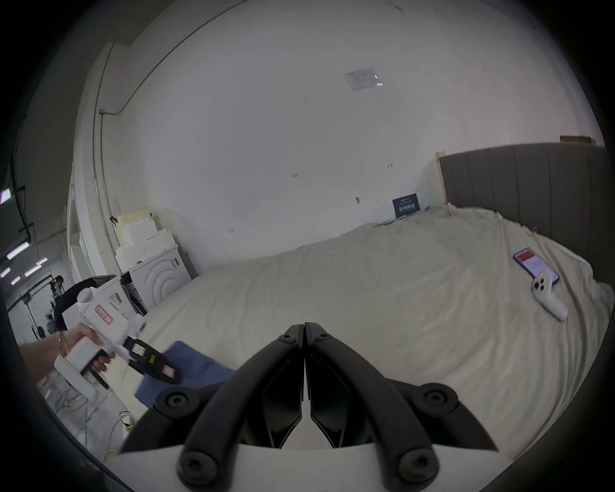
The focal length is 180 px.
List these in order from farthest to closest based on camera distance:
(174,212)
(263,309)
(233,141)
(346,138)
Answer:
(174,212) > (233,141) > (346,138) > (263,309)

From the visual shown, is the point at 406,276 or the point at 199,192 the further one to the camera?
the point at 199,192

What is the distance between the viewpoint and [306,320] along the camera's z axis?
1.525 feet

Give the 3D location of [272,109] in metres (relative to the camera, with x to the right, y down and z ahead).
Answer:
(-0.245, -0.947, 1.010)

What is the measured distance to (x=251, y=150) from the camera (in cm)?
113.4

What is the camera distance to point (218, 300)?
0.760 meters

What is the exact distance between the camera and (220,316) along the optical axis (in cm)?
60.6

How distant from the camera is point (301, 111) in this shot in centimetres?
99.1

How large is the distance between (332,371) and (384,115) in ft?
4.297

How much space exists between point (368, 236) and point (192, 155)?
1513 mm

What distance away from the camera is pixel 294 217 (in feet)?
4.059

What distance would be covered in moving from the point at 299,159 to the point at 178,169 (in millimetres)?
1138

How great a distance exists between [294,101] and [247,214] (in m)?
0.881

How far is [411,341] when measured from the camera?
0.928 ft

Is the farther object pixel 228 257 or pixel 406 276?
pixel 228 257

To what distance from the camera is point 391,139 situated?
0.948m

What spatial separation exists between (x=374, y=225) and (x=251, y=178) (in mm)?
900

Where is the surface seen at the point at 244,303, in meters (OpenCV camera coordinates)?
(-0.247, 0.220, 0.660)

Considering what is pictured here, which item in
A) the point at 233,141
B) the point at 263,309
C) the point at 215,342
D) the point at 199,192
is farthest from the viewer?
the point at 199,192

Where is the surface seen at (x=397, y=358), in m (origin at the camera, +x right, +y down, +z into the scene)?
(0.163, 0.203, 0.265)

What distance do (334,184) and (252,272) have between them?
2.421 ft

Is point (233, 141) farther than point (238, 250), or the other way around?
point (238, 250)

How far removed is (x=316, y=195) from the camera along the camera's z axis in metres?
1.163
